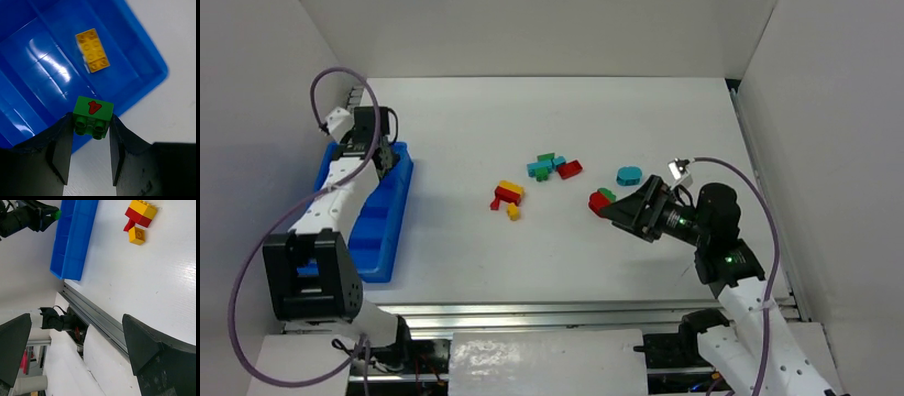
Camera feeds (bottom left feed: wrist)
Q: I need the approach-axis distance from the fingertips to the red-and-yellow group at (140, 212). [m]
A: The red-and-yellow group at (140, 212): 0.288 metres.
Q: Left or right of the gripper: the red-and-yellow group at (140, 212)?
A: Right, I think.
